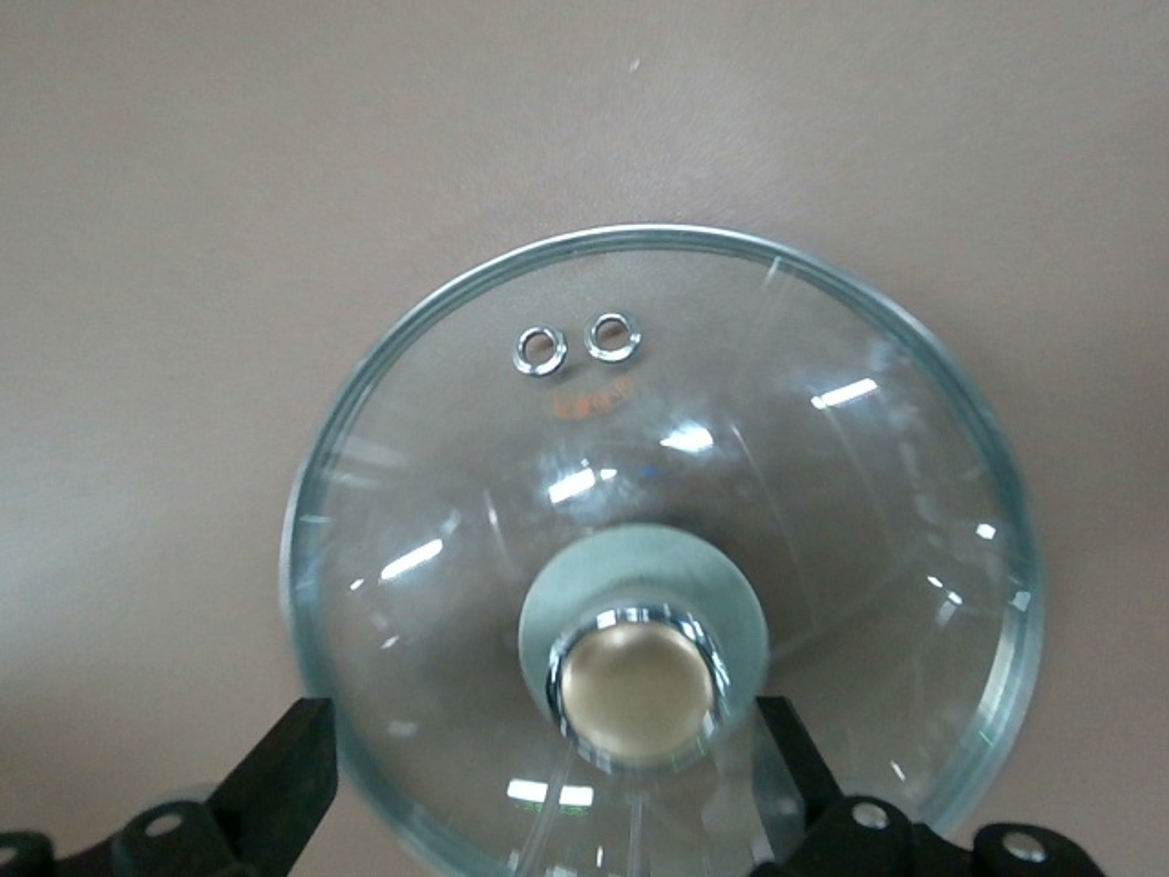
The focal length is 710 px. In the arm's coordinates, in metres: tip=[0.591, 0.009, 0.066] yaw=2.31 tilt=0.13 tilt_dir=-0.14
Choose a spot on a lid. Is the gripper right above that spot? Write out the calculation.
Lid: pixel (654, 475)
Where the gripper would land: (550, 698)
Gap right in the image ≈ 0.025 m
Gap up in the image ≈ 0.041 m
Image right, in the arm's axes = (cos(yaw), sin(yaw)) = (cos(2.31), sin(2.31)) = (-0.674, 0.739)
Image up, in the arm's axes = (-sin(yaw), cos(yaw)) = (-0.739, -0.674)
Move = gap right · image right + gap up · image up = 0.025 · (-0.674, 0.739) + 0.041 · (-0.739, -0.674) = (-0.047, -0.009) m
Target = tip + move = (0.591, 0.009) + (-0.047, -0.009) = (0.544, 0.000) m
Length of the move = √((-0.047)² + (-0.009)²) = 0.048 m
Lined up (within 0.02 m)? 0.048 ≥ 0.02, so no
